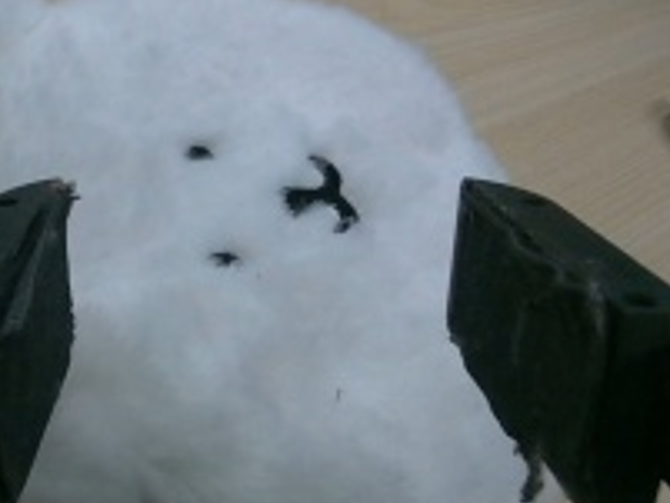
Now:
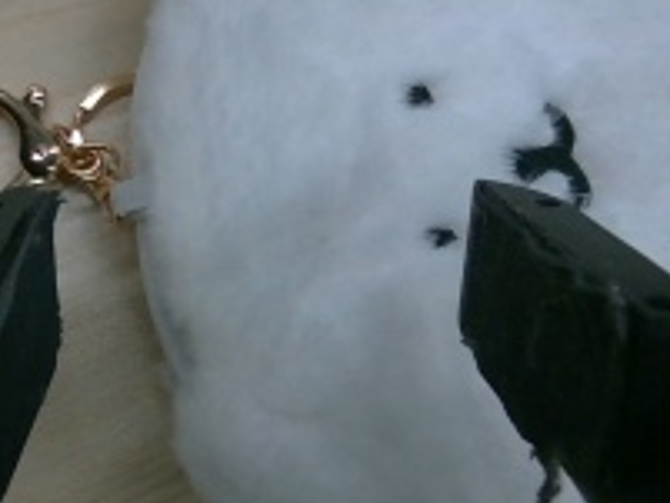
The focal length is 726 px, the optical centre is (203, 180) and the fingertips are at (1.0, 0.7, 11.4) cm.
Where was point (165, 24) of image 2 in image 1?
out of view
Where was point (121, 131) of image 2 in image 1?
out of view
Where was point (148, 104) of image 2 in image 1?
out of view
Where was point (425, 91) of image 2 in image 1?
[203, 149]
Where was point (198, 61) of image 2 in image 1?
out of view
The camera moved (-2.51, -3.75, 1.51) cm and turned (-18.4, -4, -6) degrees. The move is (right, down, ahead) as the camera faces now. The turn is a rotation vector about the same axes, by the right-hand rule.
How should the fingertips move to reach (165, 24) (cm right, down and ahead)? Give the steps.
Match in image 1: out of view, so can't triangulate
Estimated depth ≈ 13.2 cm
Right of the camera = (x - centre x) * depth / focal length = (165 - 203) * 13.2 / 726 = -0.7 cm
Down from the camera = (y - centre y) * depth / focal length = (24 - 180) * 13.2 / 726 = -2.8 cm
Offset = (right, down, depth) - fingertips = (-0.7, -2.8, 13.2) - (1.0, 0.7, 11.4) = (-1.7, -3.5, 1.8) cm
If I closed now, would that point be between the fingertips? no
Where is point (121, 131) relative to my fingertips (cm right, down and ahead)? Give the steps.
Match in image 1: out of view, so can't triangulate
Estimated depth ≈ 13.6 cm
Right of the camera = (x - centre x) * depth / focal length = (121 - 203) * 13.6 / 726 = -1.5 cm
Down from the camera = (y - centre y) * depth / focal length = (131 - 180) * 13.6 / 726 = -0.9 cm
Offset = (right, down, depth) - fingertips = (-1.5, -0.9, 13.6) - (1.0, 0.7, 11.4) = (-2.5, -1.6, 2.2) cm
If I closed now, would that point be between the fingertips? no
